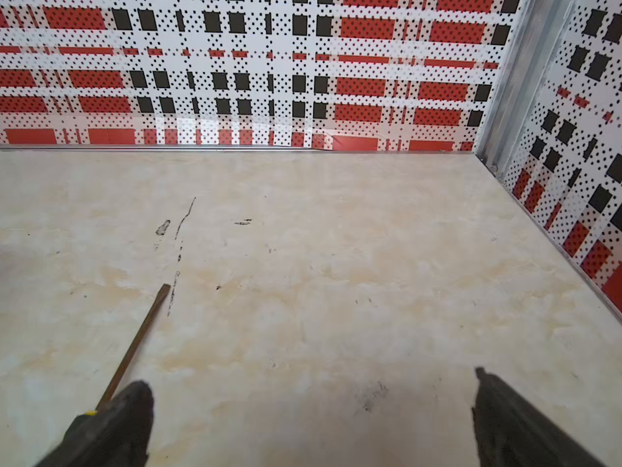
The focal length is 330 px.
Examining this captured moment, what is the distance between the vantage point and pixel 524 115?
44.9 cm

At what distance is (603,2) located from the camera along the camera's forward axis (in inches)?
13.23

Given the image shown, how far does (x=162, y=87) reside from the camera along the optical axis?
1.468ft

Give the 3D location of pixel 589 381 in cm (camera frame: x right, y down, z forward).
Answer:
(18.4, 9.0, 22.4)

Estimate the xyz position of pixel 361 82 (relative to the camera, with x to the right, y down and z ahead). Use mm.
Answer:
(69, -195, 451)

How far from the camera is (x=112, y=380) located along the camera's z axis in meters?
0.214

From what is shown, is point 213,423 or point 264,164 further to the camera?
point 264,164

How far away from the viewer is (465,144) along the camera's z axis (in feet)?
1.647

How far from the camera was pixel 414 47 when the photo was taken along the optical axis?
428 millimetres

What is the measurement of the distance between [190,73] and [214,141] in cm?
9.1

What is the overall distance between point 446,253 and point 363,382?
152 millimetres

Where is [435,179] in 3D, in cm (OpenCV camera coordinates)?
(15.8, -6.5, 42.1)

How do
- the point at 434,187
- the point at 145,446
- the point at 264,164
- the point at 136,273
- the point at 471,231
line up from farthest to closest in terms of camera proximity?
the point at 264,164 → the point at 434,187 → the point at 471,231 → the point at 136,273 → the point at 145,446

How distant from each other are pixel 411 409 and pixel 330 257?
0.448ft

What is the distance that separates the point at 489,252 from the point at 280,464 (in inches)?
9.88

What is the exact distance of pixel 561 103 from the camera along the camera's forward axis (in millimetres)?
394

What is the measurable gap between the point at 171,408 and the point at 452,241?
0.894ft

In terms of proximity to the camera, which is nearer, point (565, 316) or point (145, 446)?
point (145, 446)

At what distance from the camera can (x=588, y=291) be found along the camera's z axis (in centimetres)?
28.2

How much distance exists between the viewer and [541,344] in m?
0.245

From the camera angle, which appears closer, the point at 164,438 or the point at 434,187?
the point at 164,438

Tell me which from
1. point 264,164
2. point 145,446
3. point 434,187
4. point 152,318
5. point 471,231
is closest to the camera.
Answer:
point 145,446

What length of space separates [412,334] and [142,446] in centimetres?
19.7
